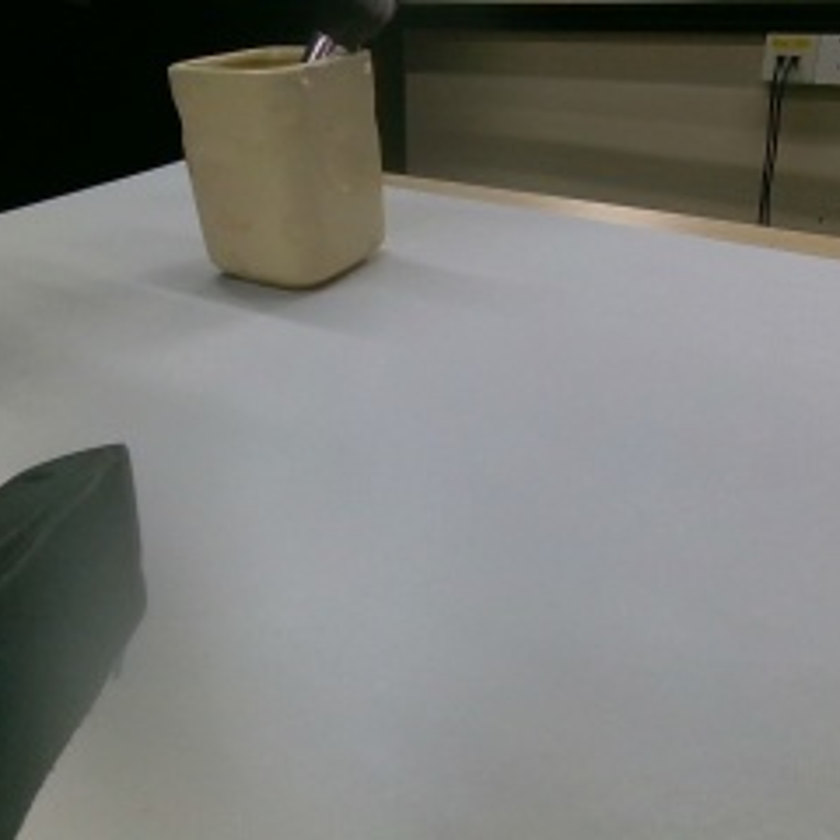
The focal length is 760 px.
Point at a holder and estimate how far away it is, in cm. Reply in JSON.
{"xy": [281, 166], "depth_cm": 36.1}
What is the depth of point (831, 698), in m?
0.172
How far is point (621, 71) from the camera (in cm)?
143.7
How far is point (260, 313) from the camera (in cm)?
37.9
